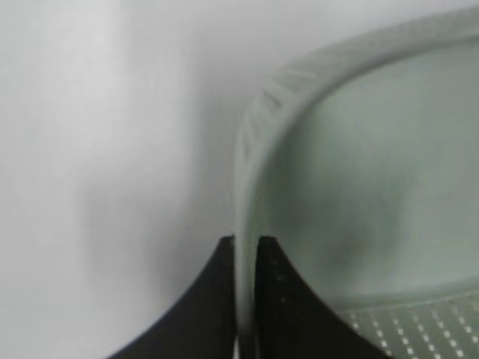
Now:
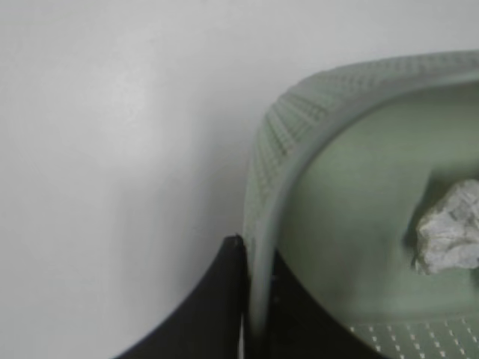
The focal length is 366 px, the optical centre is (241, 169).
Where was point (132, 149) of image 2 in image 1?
[79, 99]
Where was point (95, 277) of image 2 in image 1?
[39, 270]
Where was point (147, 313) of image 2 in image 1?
[110, 315]
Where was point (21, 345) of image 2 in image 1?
out of view
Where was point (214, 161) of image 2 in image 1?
[202, 124]
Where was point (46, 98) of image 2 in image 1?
out of view
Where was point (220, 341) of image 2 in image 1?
on the gripper
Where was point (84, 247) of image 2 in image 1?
[20, 233]
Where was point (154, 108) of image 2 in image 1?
[111, 36]
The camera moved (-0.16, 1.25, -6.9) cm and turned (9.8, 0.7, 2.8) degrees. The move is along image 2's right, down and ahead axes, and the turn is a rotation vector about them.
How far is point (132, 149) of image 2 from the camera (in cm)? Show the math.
Match in image 1: (79, 99)
Lens distortion: small
Corrected for the turn = (79, 99) rotated by (-9.8, -0.7, -2.8) degrees = (75, 170)
Disparity in x = 75 - 132 = -57 px
Pixels from centre = 75 - 241 = -166 px
Depth = (focal length * move right - pixels from centre * move ahead) / disparity = (366 * (-0.16) - (-166) * (-6.9)) / (-57) = (-58.56 - 1145.4) / (-57) = -1203.96 / (-57) = 21.1 cm
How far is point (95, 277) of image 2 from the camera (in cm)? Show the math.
Match in image 1: (39, 270)
Lens distortion: small
Corrected for the turn = (39, 270) rotated by (-9.8, -0.7, -2.8) degrees = (26, 353)
Disparity in y = 353 - 277 = 76 px
Pixels from centre = 353 - 169 = 184 px
Depth = (focal length * move down - pixels from centre * move ahead) / disparity = (366 * 1.25 - 184 * (-6.9)) / 76 = (457.5 - (-1269.6)) / 76 = 1727.1 / 76 = 22.7 cm
